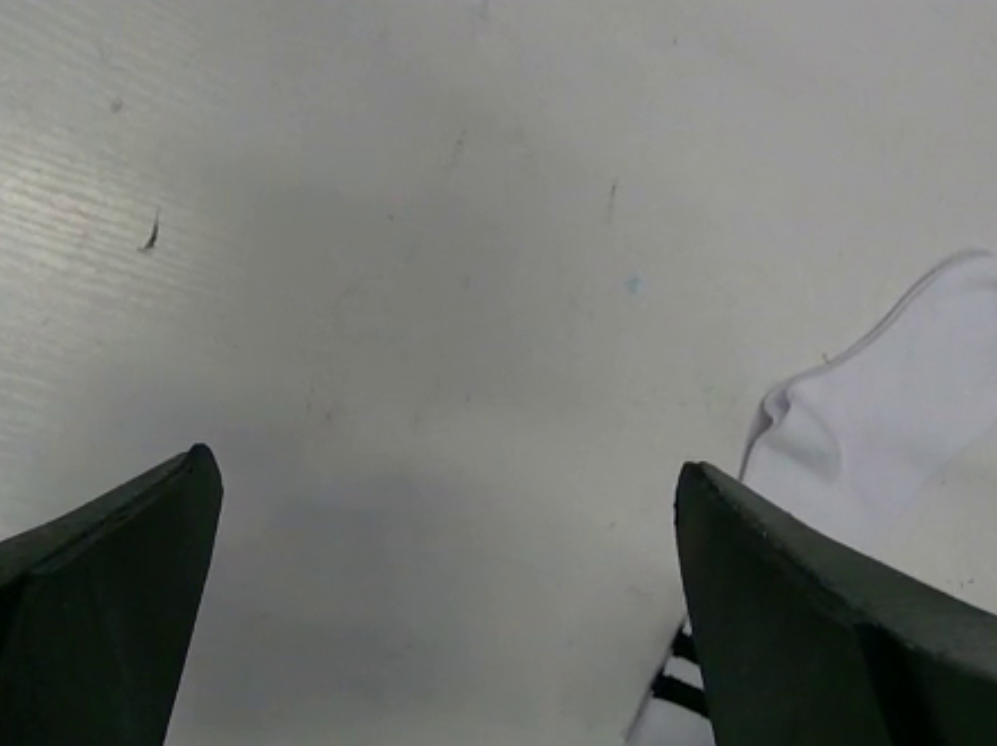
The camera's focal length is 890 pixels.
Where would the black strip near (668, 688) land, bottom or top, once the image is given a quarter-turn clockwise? bottom
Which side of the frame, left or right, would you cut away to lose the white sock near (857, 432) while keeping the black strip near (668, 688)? right
